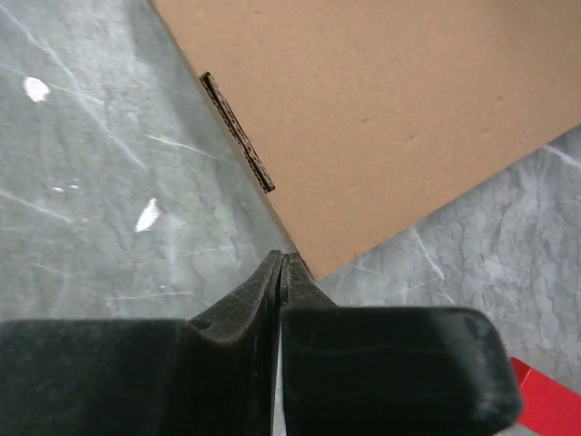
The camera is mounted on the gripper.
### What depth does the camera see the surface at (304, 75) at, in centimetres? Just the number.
13.6

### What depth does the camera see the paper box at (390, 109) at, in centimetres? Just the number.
14.1

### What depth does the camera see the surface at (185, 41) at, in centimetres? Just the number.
13.0

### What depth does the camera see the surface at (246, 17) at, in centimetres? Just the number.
13.2

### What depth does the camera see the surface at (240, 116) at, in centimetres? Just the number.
13.4

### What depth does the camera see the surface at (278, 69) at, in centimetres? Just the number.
13.5

